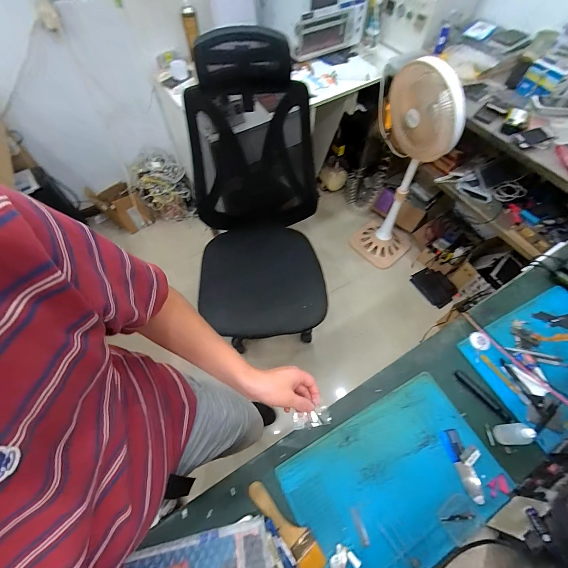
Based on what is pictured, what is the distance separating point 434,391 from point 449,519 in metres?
0.22

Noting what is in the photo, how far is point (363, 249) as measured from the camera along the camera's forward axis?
1.70m

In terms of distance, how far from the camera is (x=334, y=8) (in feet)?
4.11

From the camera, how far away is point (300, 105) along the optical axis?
1.03m

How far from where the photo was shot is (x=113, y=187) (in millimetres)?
1565

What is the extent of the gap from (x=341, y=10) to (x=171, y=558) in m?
1.85

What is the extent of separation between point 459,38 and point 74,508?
1.79 m

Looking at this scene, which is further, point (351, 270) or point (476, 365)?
point (351, 270)

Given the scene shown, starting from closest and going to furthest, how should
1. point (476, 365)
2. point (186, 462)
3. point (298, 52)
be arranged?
point (186, 462) → point (476, 365) → point (298, 52)

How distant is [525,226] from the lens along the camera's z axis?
112.7cm

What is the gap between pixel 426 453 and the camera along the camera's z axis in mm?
559

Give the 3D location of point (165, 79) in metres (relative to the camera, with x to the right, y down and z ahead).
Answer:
(-0.486, -0.841, 1.195)

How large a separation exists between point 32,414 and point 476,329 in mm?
785

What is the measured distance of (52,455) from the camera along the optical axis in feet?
0.68

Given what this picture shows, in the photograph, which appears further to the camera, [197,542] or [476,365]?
[476,365]

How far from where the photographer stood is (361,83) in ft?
4.21

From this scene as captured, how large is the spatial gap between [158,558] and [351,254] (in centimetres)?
151.7

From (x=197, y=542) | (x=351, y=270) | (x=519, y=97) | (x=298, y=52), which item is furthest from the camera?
(x=351, y=270)

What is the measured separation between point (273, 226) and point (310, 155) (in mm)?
412

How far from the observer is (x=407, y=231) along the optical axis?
171.3 centimetres

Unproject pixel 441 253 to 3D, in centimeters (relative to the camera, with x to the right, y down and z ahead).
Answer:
(87.4, -17.1, 161.3)

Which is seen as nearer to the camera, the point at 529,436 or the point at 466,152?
the point at 529,436

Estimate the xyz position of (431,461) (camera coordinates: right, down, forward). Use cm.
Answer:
(27.9, 33.7, 55.2)
